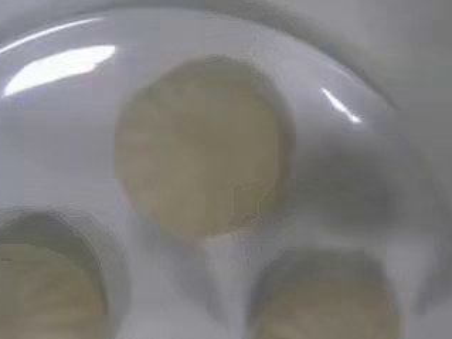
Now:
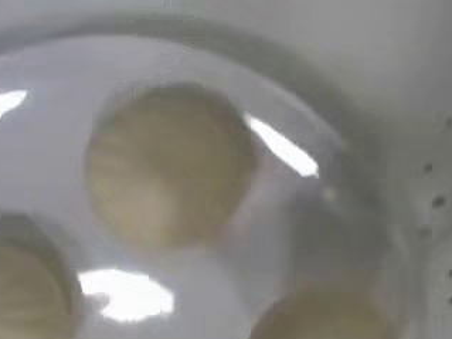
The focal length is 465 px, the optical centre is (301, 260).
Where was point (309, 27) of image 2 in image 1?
out of view
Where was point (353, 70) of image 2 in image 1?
out of view
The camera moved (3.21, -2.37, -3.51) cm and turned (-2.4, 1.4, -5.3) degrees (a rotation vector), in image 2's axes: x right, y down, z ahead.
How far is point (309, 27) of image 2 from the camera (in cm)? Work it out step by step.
Same point in image 1: out of view, so can't triangulate
Depth ~ 29.8 cm
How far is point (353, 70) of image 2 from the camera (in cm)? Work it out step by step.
Same point in image 1: out of view, so can't triangulate
Depth ~ 30.6 cm
